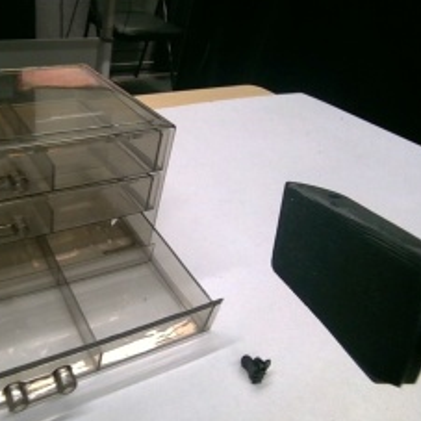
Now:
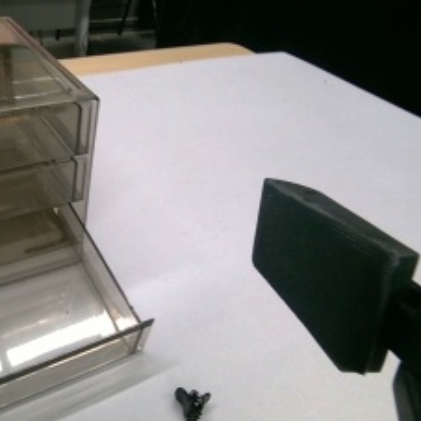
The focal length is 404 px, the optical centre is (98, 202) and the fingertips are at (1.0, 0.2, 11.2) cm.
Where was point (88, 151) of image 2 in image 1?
[162, 168]
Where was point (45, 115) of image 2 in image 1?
[122, 141]
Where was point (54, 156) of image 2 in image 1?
[126, 174]
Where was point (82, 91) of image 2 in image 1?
[162, 121]
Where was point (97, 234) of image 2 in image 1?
[166, 238]
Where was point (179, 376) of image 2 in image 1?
[243, 349]
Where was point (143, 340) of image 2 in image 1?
[213, 318]
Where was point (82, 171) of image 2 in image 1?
[156, 185]
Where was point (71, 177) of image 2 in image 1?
[145, 190]
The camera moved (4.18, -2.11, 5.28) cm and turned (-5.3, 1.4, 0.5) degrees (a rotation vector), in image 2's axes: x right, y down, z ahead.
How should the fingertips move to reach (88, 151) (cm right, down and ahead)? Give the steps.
In image 1: (162, 168)
Lens distortion: small
Without the rotation = (162, 168) rotated by (5.3, -1.4, -0.5) degrees = (152, 130)
Parallax in x = 152 - 88 = 64 px
Pixels from centre = 152 - 98 = 54 px
Depth = (focal length * move right - pixels from centre * move ahead) / parallax = (404 * 4.18 - 54 * 5.28) / 64 = (1688.72 - 285.12) / 64 = 1403.6 / 64 = 21.9 cm
Right of the camera = (x - centre x) * depth / focal length = (88 - 98) * 21.9 / 404 = -0.5 cm
Down from the camera = (y - centre y) * depth / focal length = (151 - 202) * 21.9 / 404 = -2.8 cm
Offset = (right, down, depth) - fingertips = (-0.5, -2.8, 21.9) - (1.0, 0.2, 11.2) = (-1.5, -3.0, 10.7) cm
Between the fingers? no
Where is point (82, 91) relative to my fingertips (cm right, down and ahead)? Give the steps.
In image 1: (162, 121)
Lens distortion: small
Without the rotation = (162, 121) rotated by (5.3, -1.4, -0.5) degrees = (152, 81)
Parallax in x = 152 - 82 = 70 px
Pixels from centre = 152 - 98 = 54 px
Depth = (focal length * move right - pixels from centre * move ahead) / parallax = (404 * 4.18 - 54 * 5.28) / 70 = (1688.72 - 285.12) / 70 = 1403.6 / 70 = 20.1 cm
Right of the camera = (x - centre x) * depth / focal length = (82 - 98) * 20.1 / 404 = -0.8 cm
Down from the camera = (y - centre y) * depth / focal length = (91 - 202) * 20.1 / 404 = -5.5 cm
Offset = (right, down, depth) - fingertips = (-0.8, -5.5, 20.1) - (1.0, 0.2, 11.2) = (-1.8, -5.7, 8.9) cm
Between the fingers? no
